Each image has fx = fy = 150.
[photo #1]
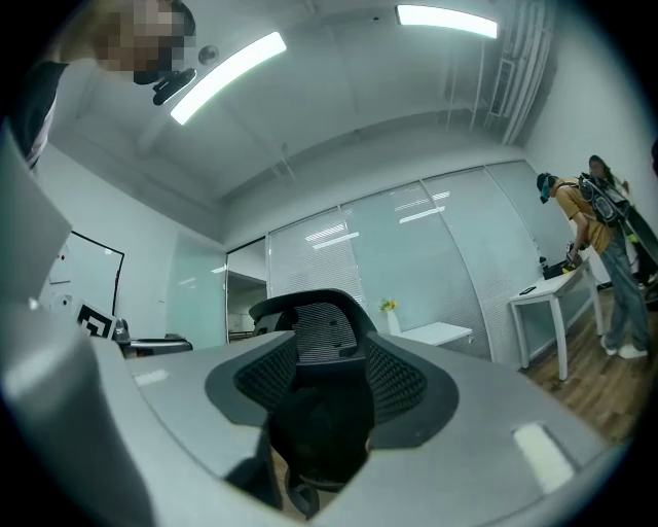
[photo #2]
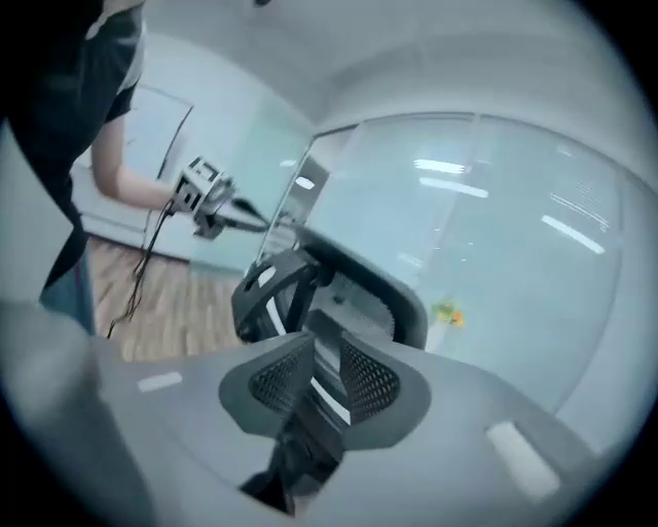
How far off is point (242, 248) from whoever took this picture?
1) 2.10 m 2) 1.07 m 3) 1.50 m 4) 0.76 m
1
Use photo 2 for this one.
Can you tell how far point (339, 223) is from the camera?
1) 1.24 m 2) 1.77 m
1
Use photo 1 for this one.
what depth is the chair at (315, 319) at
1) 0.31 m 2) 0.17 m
1
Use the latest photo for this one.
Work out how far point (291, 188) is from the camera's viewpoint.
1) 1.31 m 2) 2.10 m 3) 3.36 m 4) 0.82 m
2
